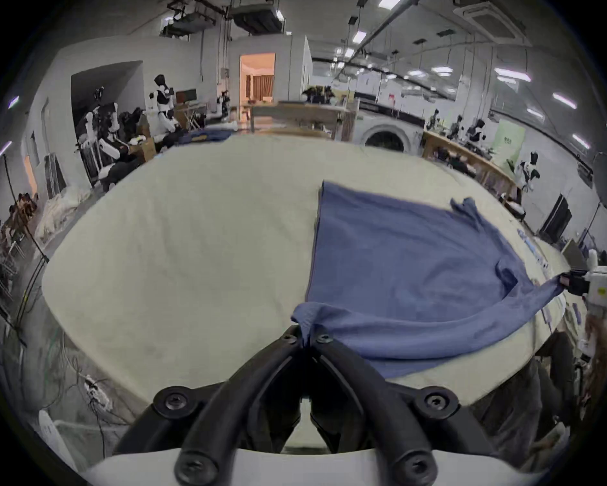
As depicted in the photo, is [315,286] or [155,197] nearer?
[315,286]

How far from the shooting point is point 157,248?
0.808 feet

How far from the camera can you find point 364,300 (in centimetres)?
21.7

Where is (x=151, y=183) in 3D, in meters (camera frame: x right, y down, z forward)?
(-0.463, -0.184, 0.415)

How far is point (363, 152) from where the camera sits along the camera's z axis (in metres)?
0.761

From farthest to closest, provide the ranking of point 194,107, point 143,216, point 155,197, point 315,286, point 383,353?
point 194,107 → point 155,197 → point 143,216 → point 315,286 → point 383,353

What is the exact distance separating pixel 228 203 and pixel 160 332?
27.0cm

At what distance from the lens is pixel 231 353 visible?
16.0 cm

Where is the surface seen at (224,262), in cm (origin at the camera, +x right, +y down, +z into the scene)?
(-11.1, 2.8, 24.4)

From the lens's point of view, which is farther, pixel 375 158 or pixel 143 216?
pixel 375 158

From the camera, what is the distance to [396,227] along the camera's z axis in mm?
334

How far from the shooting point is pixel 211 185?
0.402 m

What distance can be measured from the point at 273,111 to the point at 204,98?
4.786 m

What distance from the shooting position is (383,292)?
22.6 cm

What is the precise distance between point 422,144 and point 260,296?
169.7 cm

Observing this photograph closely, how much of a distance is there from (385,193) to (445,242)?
20.7 cm

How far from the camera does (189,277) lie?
219mm

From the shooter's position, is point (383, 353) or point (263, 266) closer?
point (383, 353)

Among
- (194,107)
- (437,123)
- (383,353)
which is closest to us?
(383,353)

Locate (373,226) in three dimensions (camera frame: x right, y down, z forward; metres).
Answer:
(0.130, -0.031, 0.328)

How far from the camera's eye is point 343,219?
0.334 metres

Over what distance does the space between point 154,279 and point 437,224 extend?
0.560 m

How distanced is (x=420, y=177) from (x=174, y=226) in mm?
810
